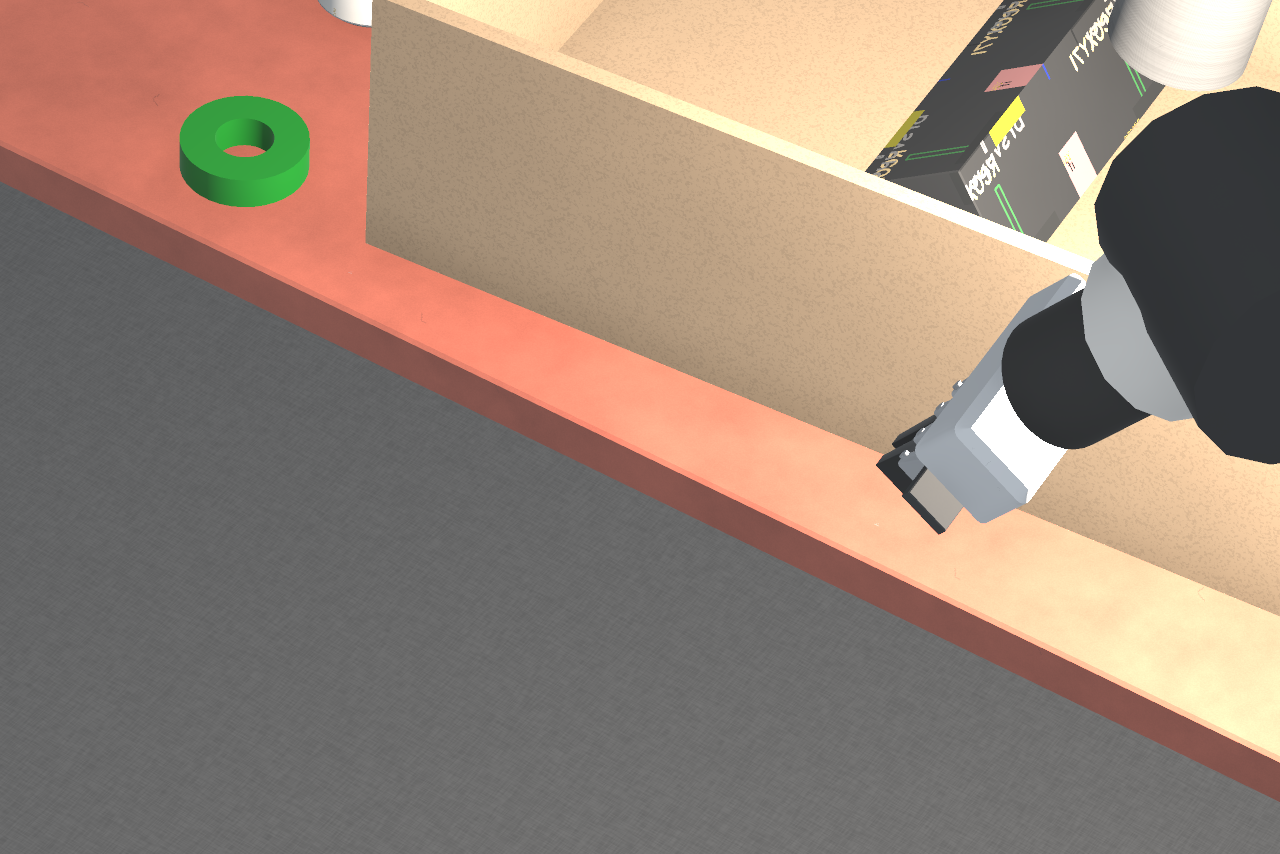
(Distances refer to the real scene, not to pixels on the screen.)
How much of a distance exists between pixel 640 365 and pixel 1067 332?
64.6 centimetres

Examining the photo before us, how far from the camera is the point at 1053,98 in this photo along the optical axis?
2.98 m

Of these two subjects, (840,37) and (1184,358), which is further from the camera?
(840,37)

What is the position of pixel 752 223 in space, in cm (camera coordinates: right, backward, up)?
(5.7, -284.0, 10.3)

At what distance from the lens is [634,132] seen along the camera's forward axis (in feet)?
9.32

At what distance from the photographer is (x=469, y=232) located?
2.95 meters

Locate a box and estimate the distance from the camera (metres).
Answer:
(1022, 116), 2.954 metres

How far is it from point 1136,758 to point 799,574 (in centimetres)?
27.0

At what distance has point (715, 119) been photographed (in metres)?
2.82

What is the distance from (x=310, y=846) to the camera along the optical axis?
11.783 ft

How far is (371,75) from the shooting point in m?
2.91

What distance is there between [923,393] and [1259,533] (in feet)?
0.61

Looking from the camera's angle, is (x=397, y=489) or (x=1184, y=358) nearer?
(x=1184, y=358)

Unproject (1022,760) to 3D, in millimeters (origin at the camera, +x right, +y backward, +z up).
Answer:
(251, -3681, -219)

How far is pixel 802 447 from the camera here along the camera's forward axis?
289.5 cm

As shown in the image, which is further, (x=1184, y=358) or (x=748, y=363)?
(x=748, y=363)

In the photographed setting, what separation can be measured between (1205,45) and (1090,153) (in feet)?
0.28

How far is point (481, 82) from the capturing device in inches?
113.17
